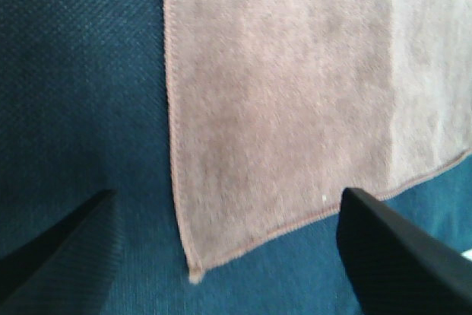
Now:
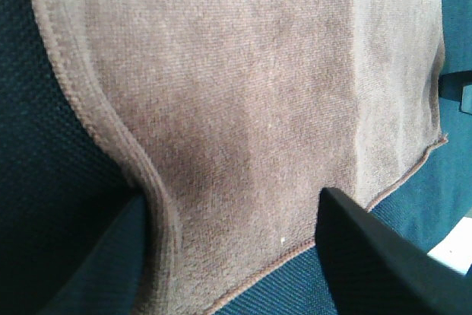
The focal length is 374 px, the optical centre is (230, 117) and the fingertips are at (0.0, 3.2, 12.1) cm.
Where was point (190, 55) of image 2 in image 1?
[259, 42]
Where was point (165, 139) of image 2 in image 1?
[237, 99]
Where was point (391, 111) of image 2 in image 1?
[429, 107]
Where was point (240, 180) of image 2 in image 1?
[289, 142]
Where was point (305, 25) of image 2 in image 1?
[351, 25]
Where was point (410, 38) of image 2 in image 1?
[451, 45]
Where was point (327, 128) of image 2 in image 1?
[368, 111]
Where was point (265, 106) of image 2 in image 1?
[315, 87]
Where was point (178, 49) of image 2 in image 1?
[251, 36]
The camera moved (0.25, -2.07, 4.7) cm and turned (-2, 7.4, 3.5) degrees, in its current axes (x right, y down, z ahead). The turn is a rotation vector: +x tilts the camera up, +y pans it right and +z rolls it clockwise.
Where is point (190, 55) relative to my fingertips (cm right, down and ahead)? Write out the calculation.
Same point in image 1: (259, 42)
Lens distortion: small
Without the rotation = (259, 42) rotated by (2, -7.4, -3.5) degrees = (206, 28)
Parallax in y = 28 - 55 = -27 px
Pixels from centre = 28 - 117 = -89 px
Depth = (focal length * move down - pixels from centre * move ahead) / parallax = (374 * (-2.07) - (-89) * 4.7) / (-27) = (-774.18 - (-418.3)) / (-27) = -355.88 / (-27) = 13.2 cm
Right of the camera = (x - centre x) * depth / focal length = (190 - 230) * 13.2 / 374 = -1.4 cm
Down from the camera = (y - centre y) * depth / focal length = (55 - 117) * 13.2 / 374 = -2.2 cm
From the fingertips = (right, down, depth) - fingertips = (-1.4, -2.2, 13.2) - (0.0, 3.2, 12.1) = (-1.4, -5.4, 1.1) cm
Between the fingers? no
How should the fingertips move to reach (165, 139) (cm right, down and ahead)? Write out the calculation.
Same point in image 1: (237, 99)
Lens distortion: small
Without the rotation = (237, 99) rotated by (2, -7.4, -3.5) degrees = (187, 87)
Parallax in y = 87 - 139 = -52 px
Pixels from centre = 87 - 117 = -30 px
Depth = (focal length * move down - pixels from centre * move ahead) / parallax = (374 * (-2.07) - (-30) * 4.7) / (-52) = (-774.18 - (-141)) / (-52) = -633.18 / (-52) = 12.2 cm
Right of the camera = (x - centre x) * depth / focal length = (165 - 230) * 12.2 / 374 = -2.1 cm
Down from the camera = (y - centre y) * depth / focal length = (139 - 117) * 12.2 / 374 = 0.7 cm
From the fingertips = (right, down, depth) - fingertips = (-2.1, 0.7, 12.2) - (0.0, 3.2, 12.1) = (-2.1, -2.5, 0.1) cm
Between the fingers? no
